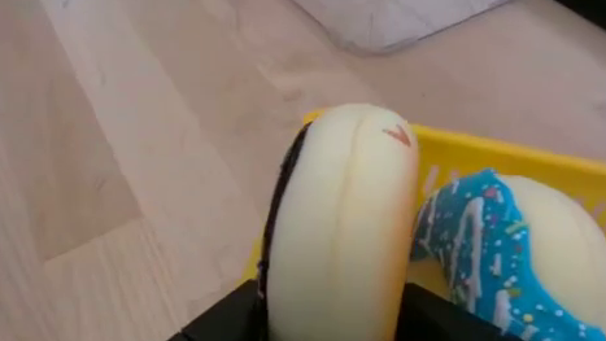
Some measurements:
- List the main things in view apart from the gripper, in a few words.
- two toy donuts, yellow container, wooden surface
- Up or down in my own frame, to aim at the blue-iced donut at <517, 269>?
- Up
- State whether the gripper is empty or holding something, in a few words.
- holding something
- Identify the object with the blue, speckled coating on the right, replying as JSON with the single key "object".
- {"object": "toy donut"}
